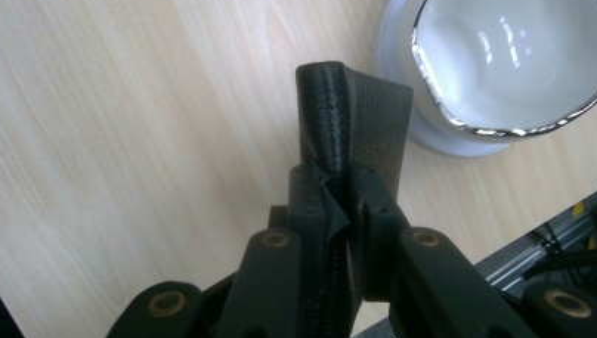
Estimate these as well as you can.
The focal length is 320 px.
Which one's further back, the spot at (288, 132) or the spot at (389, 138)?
spot at (288, 132)
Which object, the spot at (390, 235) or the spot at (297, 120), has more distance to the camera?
spot at (297, 120)
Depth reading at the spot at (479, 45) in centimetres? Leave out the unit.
23.4
